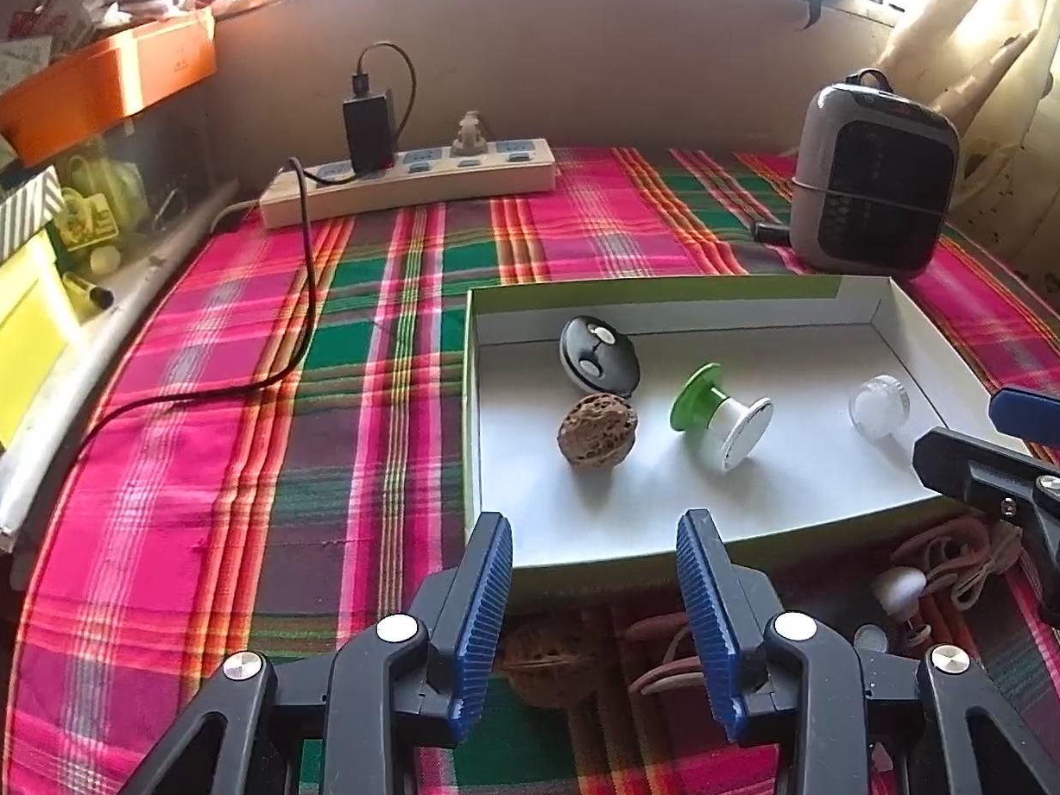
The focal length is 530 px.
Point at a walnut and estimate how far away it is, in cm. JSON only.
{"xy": [599, 428], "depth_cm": 19.5}
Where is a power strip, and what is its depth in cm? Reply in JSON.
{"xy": [431, 175], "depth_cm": 38.5}
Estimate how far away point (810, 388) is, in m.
0.25
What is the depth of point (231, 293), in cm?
30.1
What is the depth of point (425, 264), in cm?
32.6
